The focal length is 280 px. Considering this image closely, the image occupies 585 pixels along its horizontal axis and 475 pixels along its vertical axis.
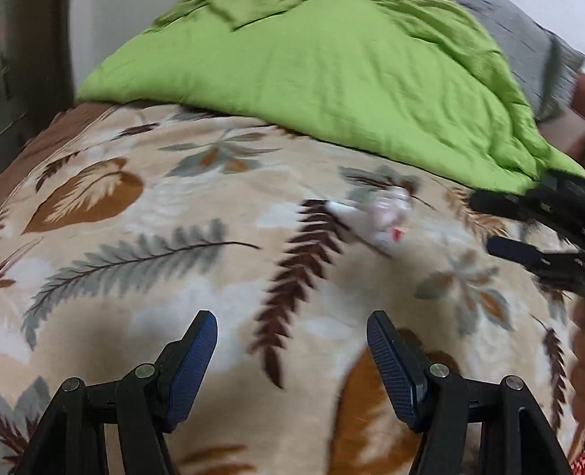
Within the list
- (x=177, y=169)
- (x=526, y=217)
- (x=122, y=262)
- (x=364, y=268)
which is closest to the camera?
(x=526, y=217)

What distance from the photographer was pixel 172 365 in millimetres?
78

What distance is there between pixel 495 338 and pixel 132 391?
337 millimetres

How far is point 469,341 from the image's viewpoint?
23.2 cm

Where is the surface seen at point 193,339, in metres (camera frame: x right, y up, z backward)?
(-0.038, -0.039, -0.095)

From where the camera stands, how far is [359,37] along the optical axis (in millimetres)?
443

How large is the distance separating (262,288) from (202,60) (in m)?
0.416

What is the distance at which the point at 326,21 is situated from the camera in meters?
0.423

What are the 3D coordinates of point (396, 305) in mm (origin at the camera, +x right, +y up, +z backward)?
(102, -67, -252)

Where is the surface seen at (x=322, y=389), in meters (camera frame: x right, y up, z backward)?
(0.022, -0.111, -0.180)

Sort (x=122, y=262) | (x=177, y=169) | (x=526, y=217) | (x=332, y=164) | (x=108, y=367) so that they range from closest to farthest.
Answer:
(x=526, y=217) → (x=108, y=367) → (x=122, y=262) → (x=177, y=169) → (x=332, y=164)

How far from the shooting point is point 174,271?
22.5 cm

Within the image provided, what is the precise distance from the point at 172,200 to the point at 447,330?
325 millimetres

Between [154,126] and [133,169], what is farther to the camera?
[154,126]

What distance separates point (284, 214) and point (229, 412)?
0.205 m

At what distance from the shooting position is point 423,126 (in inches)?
19.16

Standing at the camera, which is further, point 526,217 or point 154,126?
point 154,126

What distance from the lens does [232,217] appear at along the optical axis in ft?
0.892

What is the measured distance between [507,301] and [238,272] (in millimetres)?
341

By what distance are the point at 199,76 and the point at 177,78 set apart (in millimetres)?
41

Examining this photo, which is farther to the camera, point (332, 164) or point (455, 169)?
point (455, 169)

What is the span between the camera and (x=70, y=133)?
0.341m

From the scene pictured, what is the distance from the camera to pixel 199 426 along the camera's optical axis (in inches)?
5.58
